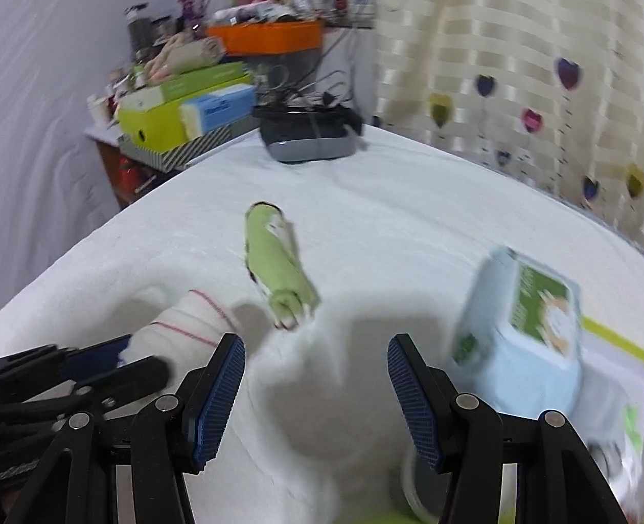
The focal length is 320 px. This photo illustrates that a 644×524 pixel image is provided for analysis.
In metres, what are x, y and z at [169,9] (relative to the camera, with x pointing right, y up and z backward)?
(-0.548, 0.923, -0.770)

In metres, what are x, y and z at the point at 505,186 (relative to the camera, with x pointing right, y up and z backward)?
(0.280, 0.115, -0.412)

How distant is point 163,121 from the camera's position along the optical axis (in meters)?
0.479

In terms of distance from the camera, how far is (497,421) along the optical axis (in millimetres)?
66

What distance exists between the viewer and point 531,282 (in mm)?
196

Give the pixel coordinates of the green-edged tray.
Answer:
(642, 369)

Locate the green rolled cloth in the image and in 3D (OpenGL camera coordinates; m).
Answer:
[277,271], at (-0.032, -0.007, -0.226)

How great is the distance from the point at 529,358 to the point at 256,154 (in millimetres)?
453

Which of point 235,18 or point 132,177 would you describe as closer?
point 235,18

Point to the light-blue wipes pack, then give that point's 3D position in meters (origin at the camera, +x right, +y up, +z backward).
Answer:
(520, 328), at (0.122, -0.041, -0.164)

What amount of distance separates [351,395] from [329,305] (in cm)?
8.2

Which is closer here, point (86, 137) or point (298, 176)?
point (298, 176)

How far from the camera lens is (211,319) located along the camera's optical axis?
16.9cm

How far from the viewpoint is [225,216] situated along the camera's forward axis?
1.173 ft

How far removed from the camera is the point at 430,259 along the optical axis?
12.02 inches

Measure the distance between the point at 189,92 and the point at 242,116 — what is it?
0.381 ft

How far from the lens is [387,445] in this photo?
0.182 m

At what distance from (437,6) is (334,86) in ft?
1.220

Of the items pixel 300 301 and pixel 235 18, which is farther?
pixel 235 18

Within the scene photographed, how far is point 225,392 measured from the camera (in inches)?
3.59
